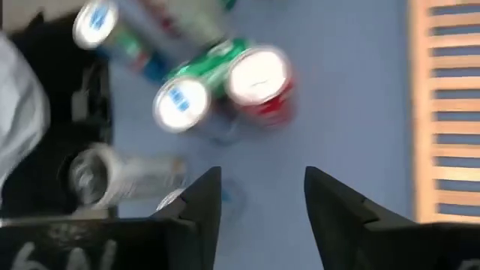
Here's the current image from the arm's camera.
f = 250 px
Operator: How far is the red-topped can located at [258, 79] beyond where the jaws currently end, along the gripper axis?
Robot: 11.6 cm
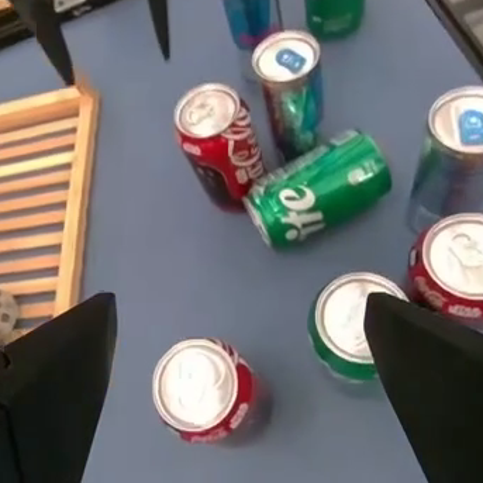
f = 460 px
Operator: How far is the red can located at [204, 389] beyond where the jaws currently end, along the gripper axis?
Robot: 13.3 cm
